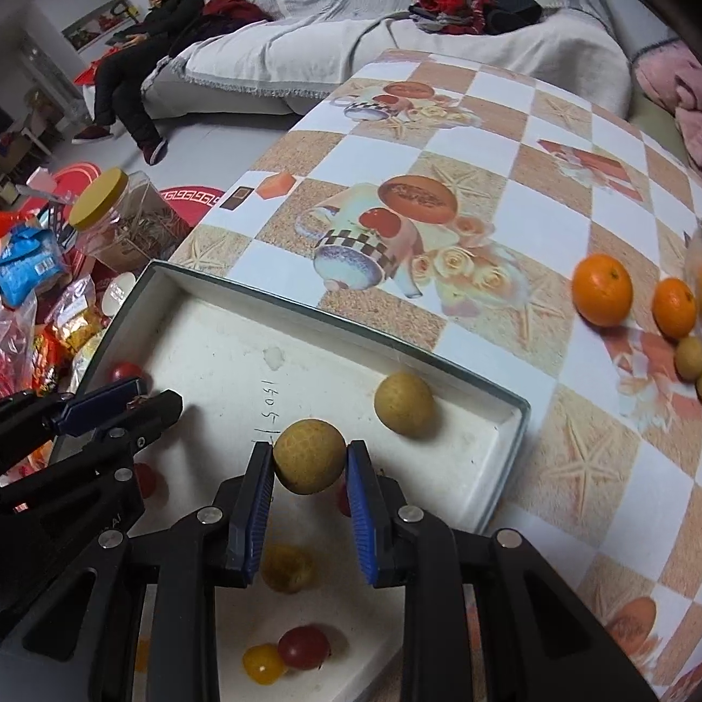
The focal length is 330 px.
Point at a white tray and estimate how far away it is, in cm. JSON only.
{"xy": [505, 432], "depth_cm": 11.9}
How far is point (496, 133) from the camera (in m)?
0.19
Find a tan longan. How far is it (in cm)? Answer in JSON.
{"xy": [309, 457], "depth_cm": 10.7}
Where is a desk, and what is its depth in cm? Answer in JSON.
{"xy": [558, 177], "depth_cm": 16.0}
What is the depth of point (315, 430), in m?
0.11
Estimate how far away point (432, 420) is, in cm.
14.0
